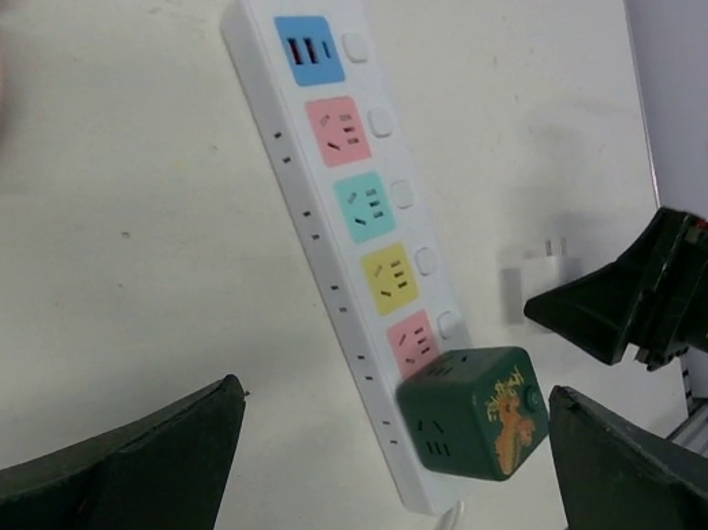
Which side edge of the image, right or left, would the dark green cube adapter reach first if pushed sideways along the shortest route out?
right

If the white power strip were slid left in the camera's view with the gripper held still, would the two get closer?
no

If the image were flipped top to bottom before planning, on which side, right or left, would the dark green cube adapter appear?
right

